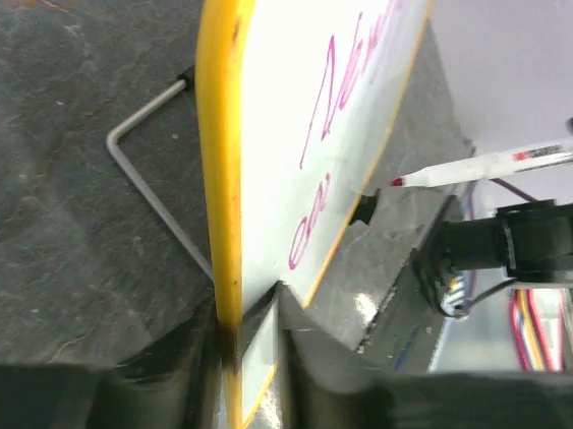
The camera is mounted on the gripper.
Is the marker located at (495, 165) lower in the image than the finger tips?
No.
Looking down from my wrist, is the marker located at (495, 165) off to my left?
No.
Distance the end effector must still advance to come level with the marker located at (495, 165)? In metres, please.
0.037 meters.
